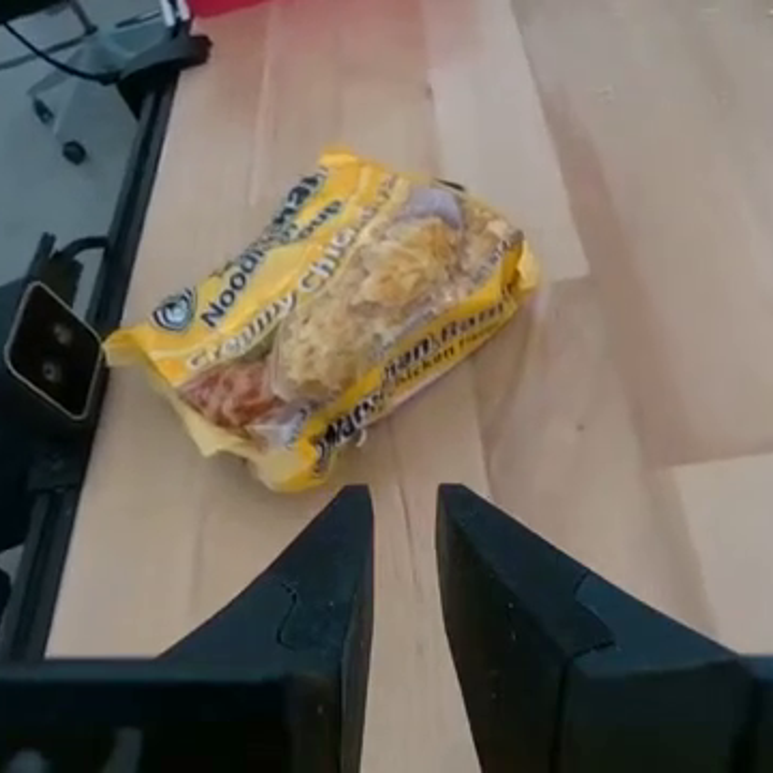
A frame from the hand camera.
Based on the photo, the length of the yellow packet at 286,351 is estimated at 4.8in.
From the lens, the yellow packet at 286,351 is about 8.5in away.
